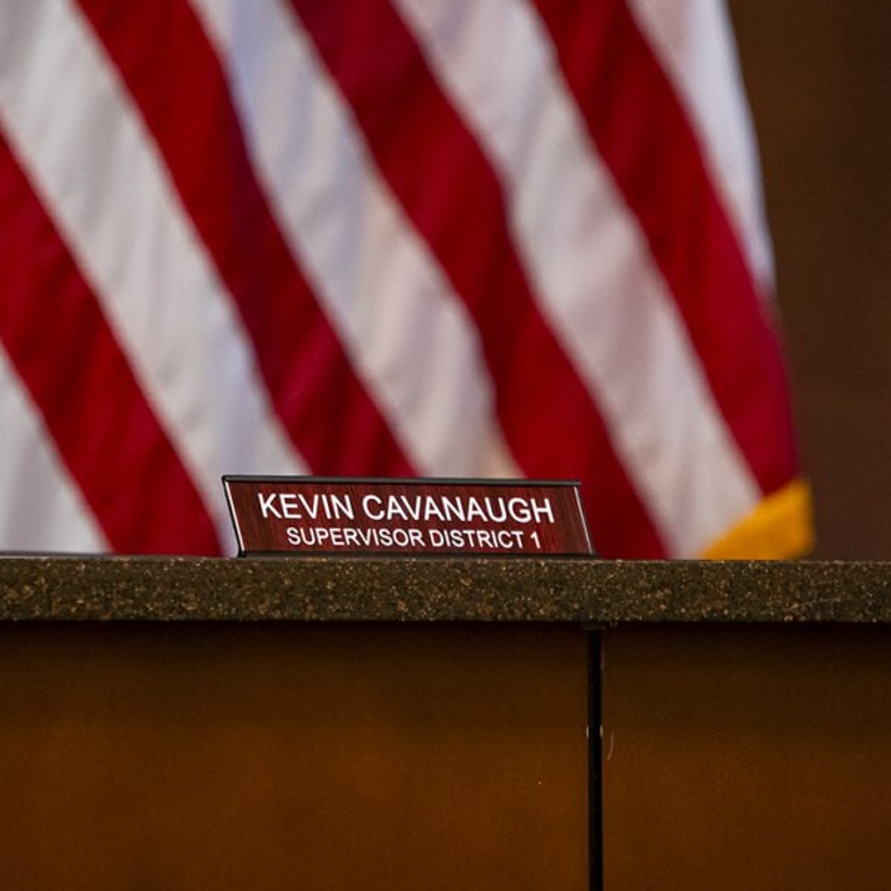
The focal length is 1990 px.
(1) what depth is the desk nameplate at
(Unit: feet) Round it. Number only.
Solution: 5
